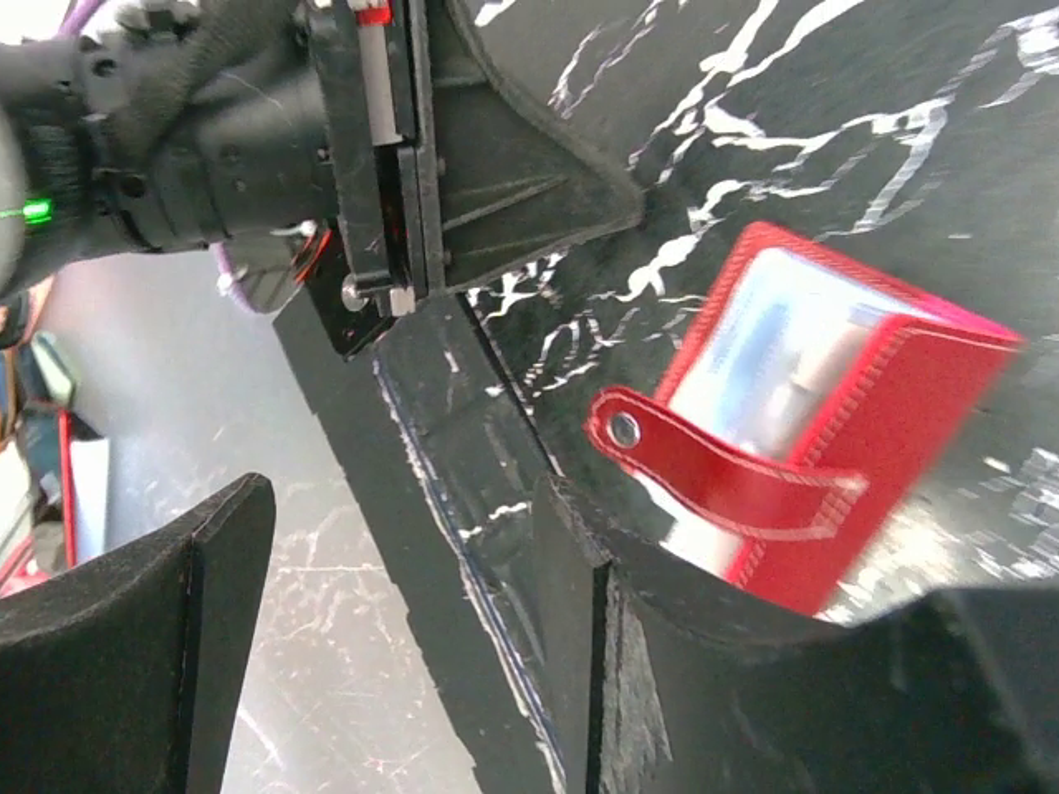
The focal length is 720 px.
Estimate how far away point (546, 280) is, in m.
0.31
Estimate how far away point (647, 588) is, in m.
0.09
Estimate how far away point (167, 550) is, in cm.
9.9
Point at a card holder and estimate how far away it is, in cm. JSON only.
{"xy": [886, 368], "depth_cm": 19.3}
